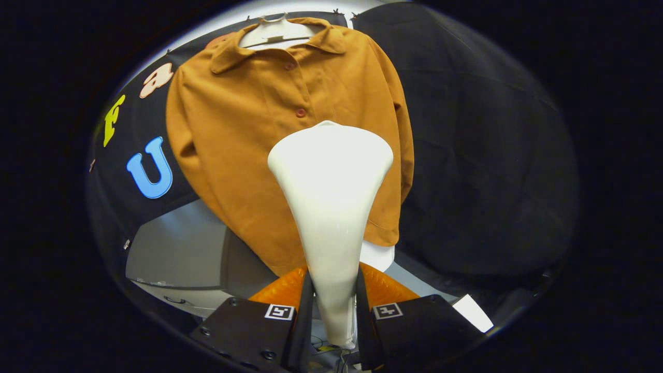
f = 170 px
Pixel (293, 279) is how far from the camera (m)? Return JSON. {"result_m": 0.111}
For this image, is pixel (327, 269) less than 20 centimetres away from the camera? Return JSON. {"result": true}
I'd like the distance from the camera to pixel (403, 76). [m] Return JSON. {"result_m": 0.526}
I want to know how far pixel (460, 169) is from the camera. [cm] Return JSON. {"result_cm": 49.2}
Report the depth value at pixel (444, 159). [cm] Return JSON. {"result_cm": 53.7}
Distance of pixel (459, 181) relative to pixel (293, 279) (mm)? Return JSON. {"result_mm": 646}
